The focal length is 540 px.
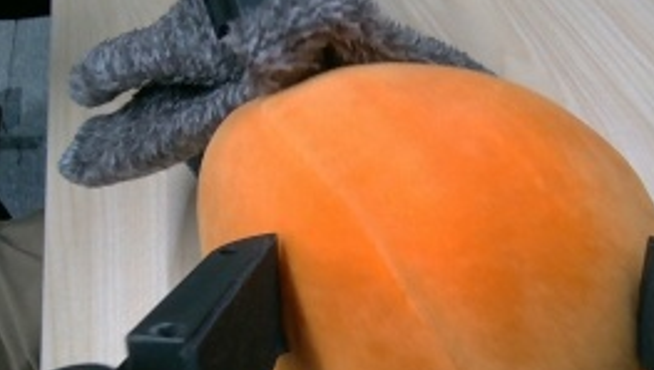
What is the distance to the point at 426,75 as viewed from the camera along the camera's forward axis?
0.399ft

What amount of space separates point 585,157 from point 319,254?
0.059 m

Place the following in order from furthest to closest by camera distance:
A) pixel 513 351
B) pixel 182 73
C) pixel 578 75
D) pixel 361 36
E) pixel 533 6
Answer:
pixel 533 6, pixel 578 75, pixel 182 73, pixel 361 36, pixel 513 351

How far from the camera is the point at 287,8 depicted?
0.149 meters

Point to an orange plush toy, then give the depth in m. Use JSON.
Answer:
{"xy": [438, 276], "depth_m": 0.083}

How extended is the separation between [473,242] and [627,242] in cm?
3.5

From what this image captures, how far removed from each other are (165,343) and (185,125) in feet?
0.394

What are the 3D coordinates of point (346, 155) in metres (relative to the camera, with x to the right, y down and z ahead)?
(0.004, -0.006, 0.110)

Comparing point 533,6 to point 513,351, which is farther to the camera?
point 533,6

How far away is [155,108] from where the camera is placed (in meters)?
0.183

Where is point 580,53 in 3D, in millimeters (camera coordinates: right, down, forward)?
(138, -72, 284)

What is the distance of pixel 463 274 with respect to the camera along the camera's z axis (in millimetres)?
84

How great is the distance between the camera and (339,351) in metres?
0.085

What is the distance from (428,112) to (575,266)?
0.040 metres

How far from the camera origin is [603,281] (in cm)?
8.9

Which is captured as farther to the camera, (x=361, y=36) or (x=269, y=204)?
(x=361, y=36)

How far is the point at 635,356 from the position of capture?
0.089 m

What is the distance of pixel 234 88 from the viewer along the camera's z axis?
0.552 feet

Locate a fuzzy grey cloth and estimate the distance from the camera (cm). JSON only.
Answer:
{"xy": [187, 53], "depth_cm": 17.2}
